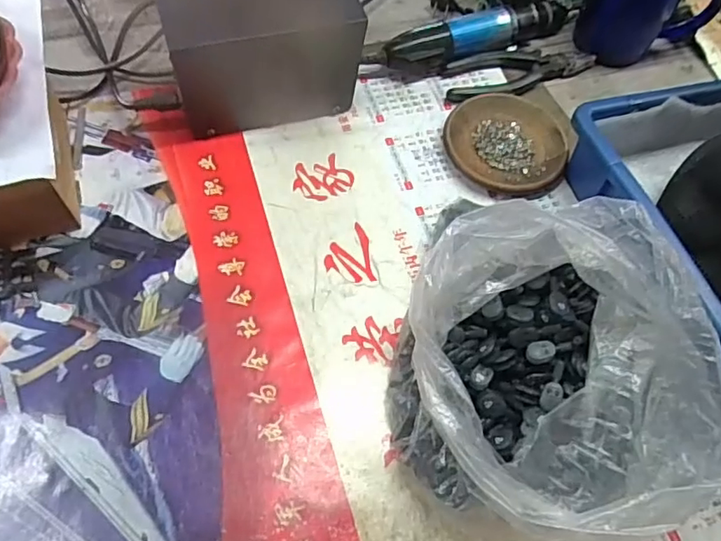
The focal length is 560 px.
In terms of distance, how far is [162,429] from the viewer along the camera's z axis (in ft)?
1.28

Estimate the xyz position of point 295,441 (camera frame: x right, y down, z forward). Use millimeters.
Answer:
(-45, 119, 391)

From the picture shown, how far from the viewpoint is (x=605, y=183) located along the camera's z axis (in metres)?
0.45

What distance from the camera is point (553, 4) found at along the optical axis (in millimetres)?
586

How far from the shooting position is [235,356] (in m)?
0.42

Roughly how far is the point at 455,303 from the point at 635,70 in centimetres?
40.0

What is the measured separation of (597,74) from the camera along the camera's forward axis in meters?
0.59

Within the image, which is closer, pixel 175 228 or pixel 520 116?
pixel 175 228

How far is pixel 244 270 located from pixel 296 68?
183mm

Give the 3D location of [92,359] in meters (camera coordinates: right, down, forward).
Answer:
(-0.195, 0.065, 0.412)

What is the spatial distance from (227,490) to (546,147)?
399 millimetres

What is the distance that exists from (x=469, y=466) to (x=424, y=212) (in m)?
0.23

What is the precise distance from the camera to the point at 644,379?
0.35m

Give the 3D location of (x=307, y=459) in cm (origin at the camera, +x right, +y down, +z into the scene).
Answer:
(-3.6, 13.0, 38.5)

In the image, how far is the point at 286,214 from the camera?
48.4 cm

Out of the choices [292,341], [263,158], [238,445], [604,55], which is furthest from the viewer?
[604,55]

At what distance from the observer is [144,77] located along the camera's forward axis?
1.816 feet

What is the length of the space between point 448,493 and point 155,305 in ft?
0.84

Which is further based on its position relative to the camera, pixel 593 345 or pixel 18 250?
pixel 18 250

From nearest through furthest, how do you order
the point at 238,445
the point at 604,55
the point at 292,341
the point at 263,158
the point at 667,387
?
1. the point at 667,387
2. the point at 238,445
3. the point at 292,341
4. the point at 263,158
5. the point at 604,55

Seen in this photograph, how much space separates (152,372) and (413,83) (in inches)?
14.36

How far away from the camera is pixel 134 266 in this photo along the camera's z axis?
0.45 m

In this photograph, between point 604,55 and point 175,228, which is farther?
point 604,55
